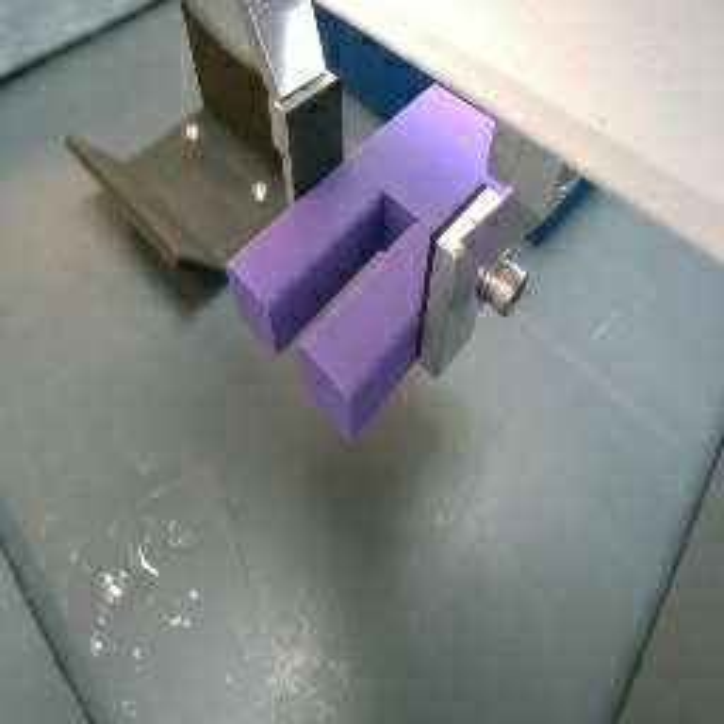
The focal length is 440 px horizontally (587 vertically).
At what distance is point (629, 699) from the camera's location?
167mm

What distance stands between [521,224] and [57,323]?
26.3cm

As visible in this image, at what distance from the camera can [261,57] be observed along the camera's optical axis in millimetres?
131

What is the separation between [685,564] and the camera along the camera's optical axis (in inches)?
7.38

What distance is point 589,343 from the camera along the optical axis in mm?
250

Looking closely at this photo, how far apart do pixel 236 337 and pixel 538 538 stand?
0.176 metres

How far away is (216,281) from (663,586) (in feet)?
0.854

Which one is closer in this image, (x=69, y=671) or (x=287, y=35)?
(x=287, y=35)

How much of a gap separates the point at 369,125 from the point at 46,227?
0.234 m

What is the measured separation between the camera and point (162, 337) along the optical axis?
25.3 cm

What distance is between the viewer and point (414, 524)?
0.206m

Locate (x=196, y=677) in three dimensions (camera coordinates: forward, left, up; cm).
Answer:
(17.9, 6.4, -9.7)

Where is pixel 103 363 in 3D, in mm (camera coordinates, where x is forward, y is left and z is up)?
(246, 141, -1)

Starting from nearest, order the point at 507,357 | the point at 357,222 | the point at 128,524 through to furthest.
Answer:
the point at 357,222 < the point at 128,524 < the point at 507,357

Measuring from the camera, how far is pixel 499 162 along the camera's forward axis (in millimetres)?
105

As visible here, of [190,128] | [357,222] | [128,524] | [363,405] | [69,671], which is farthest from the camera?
[190,128]

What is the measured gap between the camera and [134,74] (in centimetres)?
37.5

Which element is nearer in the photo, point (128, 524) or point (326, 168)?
point (326, 168)

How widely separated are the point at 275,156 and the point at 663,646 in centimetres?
29.0

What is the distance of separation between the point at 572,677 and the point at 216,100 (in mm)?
339

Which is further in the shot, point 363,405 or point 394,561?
point 394,561

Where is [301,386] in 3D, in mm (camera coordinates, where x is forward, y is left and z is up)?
(239, 28, -10)

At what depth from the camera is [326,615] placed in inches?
7.44
